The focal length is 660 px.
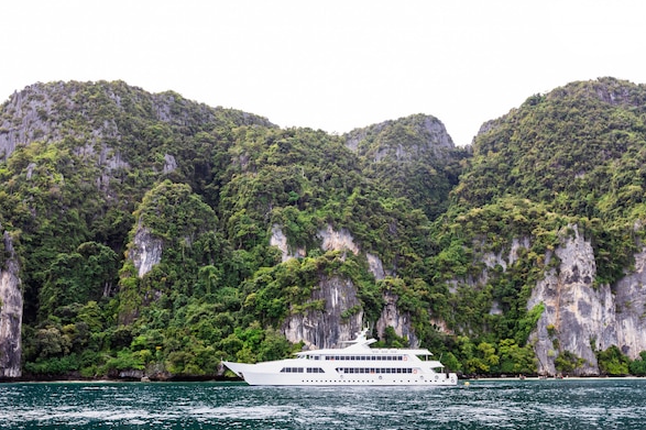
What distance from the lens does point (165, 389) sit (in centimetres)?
6628

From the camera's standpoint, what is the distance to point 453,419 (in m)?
40.6

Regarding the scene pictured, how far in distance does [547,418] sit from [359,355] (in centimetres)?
3410

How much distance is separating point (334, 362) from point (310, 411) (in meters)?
28.5

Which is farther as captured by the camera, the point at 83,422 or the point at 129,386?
the point at 129,386

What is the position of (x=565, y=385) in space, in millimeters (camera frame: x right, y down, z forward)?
(28634, 20234, 78664)

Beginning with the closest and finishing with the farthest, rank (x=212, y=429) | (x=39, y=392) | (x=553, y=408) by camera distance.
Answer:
1. (x=212, y=429)
2. (x=553, y=408)
3. (x=39, y=392)

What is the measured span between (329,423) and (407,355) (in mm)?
38955

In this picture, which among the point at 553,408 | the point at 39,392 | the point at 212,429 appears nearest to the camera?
the point at 212,429

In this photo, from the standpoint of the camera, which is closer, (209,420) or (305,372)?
(209,420)

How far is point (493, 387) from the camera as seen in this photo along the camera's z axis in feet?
242

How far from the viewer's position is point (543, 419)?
40.9 metres

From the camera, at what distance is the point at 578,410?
46275 millimetres

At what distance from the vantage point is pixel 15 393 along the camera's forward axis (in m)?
61.9

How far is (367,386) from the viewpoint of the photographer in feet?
238

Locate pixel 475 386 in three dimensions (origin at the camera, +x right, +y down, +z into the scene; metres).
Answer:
(17.70, 19.93, 76.90)

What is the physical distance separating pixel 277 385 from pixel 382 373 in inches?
464

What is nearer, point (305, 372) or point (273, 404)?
point (273, 404)

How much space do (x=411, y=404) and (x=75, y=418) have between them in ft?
80.9

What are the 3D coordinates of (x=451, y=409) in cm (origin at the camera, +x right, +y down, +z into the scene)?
(907, 1375, 4677)

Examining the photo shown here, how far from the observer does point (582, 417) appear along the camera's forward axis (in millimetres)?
42083

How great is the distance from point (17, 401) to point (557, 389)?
51653 millimetres

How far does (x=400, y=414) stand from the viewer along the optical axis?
4387 cm
